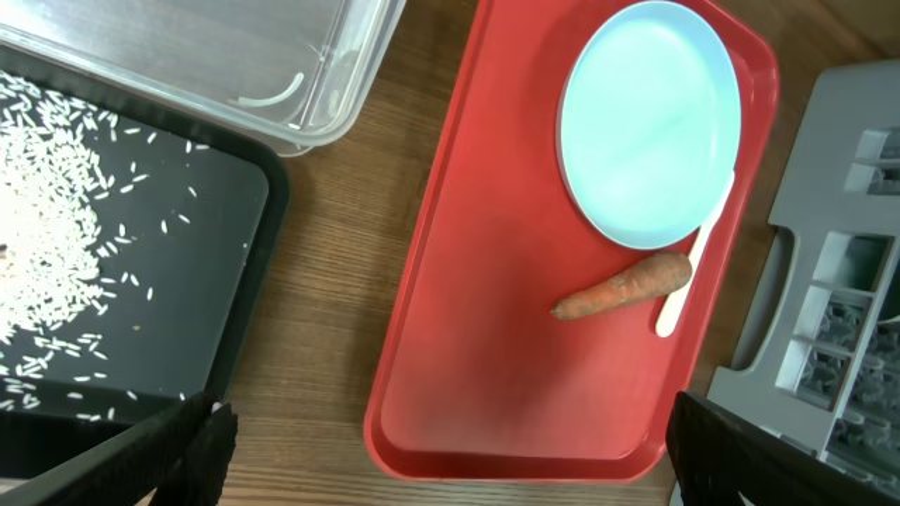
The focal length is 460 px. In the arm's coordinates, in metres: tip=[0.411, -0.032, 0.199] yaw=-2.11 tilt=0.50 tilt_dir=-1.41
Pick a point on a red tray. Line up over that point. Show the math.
Red tray: at (521, 395)
Going straight down, the gripper lands at: (321, 262)
Gap right in the picture ≈ 0.150 m
Gap up in the picture ≈ -0.115 m
Picture right, in the arm's axes = (cos(yaw), sin(yaw)) = (cos(-2.11), sin(-2.11)) = (-0.513, -0.858)
Picture up, in the arm's axes = (-sin(yaw), cos(yaw)) = (0.858, -0.513)
Move = gap right × picture right + gap up × picture up = 0.150 × (-0.513, -0.858) + (-0.115) × (0.858, -0.513) = (-0.176, -0.070) m
Goal = tip + move = (0.411, -0.032) + (-0.176, -0.070) = (0.235, -0.102) m
Length of the move = √((-0.176)² + (-0.070)²) = 0.189 m
Lined up already (within 0.02 m)? 0.189 ≥ 0.02, so no
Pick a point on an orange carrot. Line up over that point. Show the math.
Orange carrot: at (661, 273)
Going straight down, the gripper lands at: (321, 262)
Gap right in the picture ≈ 0.255 m
Gap up in the picture ≈ -0.017 m
Picture right, in the arm's axes = (cos(yaw), sin(yaw)) = (cos(-2.11), sin(-2.11)) = (-0.513, -0.858)
Picture up, in the arm's axes = (-sin(yaw), cos(yaw)) = (0.858, -0.513)
Move = gap right × picture right + gap up × picture up = 0.255 × (-0.513, -0.858) + (-0.017) × (0.858, -0.513) = (-0.145, -0.210) m
Goal = tip + move = (0.411, -0.032) + (-0.145, -0.210) = (0.266, -0.242) m
Length of the move = √((-0.145)² + (-0.210)²) = 0.255 m
Lined up already (within 0.02 m)? 0.255 ≥ 0.02, so no
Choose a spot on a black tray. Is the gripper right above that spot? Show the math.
Black tray: at (173, 336)
Going straight down, the gripper lands at: (321, 262)
Gap right in the picture ≈ -0.082 m
Gap up in the picture ≈ -0.038 m
Picture right, in the arm's axes = (cos(yaw), sin(yaw)) = (cos(-2.11), sin(-2.11)) = (-0.513, -0.858)
Picture up, in the arm's axes = (-sin(yaw), cos(yaw)) = (0.858, -0.513)
Move = gap right × picture right + gap up × picture up = -0.082 × (-0.513, -0.858) + (-0.038) × (0.858, -0.513) = (0.009, 0.090) m
Goal = tip + move = (0.411, -0.032) + (0.009, 0.090) = (0.420, 0.058) m
Length of the move = √(0.009² + 0.090²) = 0.090 m
Lined up (within 0.02 m)? 0.090 ≥ 0.02, so no
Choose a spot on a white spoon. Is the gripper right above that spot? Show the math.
White spoon: at (670, 314)
Going straight down, the gripper lands at: (321, 262)
Gap right in the picture ≈ 0.297 m
Gap up in the picture ≈ -0.061 m
Picture right, in the arm's axes = (cos(yaw), sin(yaw)) = (cos(-2.11), sin(-2.11)) = (-0.513, -0.858)
Picture up, in the arm's axes = (-sin(yaw), cos(yaw)) = (0.858, -0.513)
Move = gap right × picture right + gap up × picture up = 0.297 × (-0.513, -0.858) + (-0.061) × (0.858, -0.513) = (-0.205, -0.224) m
Goal = tip + move = (0.411, -0.032) + (-0.205, -0.224) = (0.206, -0.256) m
Length of the move = √((-0.205)² + (-0.224)²) = 0.304 m
Lined up (within 0.02 m)? 0.304 ≥ 0.02, so no
